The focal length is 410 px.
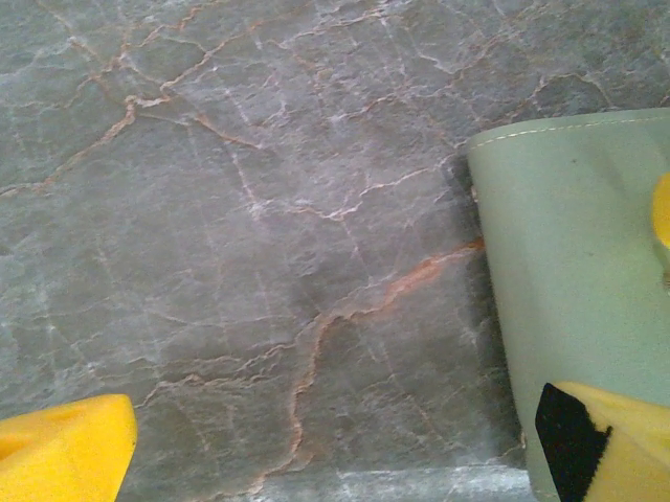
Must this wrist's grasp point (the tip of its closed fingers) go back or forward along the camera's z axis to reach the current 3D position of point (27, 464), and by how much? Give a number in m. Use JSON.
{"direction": "back", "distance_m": 0.030}

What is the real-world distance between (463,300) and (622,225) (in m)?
0.05

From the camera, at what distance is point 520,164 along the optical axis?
113 millimetres

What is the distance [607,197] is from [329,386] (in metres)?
0.10

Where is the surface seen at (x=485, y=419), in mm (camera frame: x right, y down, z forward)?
(48, 52, 127)

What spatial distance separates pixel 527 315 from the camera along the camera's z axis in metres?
0.11

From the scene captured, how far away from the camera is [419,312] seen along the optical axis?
0.13 meters

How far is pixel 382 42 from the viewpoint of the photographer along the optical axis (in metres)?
0.14

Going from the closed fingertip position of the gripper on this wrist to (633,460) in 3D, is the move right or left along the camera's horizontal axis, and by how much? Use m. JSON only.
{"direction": "right", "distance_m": 0.047}

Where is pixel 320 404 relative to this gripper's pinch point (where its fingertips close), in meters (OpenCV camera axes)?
(-0.004, 0.012, 0.033)

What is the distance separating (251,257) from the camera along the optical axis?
130 millimetres

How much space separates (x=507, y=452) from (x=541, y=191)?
8.0 centimetres

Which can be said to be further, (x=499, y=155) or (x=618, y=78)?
(x=618, y=78)

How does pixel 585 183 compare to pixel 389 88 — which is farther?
pixel 389 88

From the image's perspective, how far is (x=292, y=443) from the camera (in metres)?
0.13

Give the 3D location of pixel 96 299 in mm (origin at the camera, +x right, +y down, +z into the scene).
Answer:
(-73, 15, 128)

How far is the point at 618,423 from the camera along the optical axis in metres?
0.07

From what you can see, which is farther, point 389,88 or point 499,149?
point 389,88

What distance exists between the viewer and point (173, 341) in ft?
0.42

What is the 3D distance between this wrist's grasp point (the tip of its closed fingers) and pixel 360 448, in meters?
0.04

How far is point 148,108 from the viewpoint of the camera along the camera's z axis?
0.13m

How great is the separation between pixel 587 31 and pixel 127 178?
0.16 m

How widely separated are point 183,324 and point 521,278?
10.1cm

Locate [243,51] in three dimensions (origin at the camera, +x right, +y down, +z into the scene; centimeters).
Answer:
(-2.9, -6.6, 13.5)

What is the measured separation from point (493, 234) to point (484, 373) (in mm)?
45
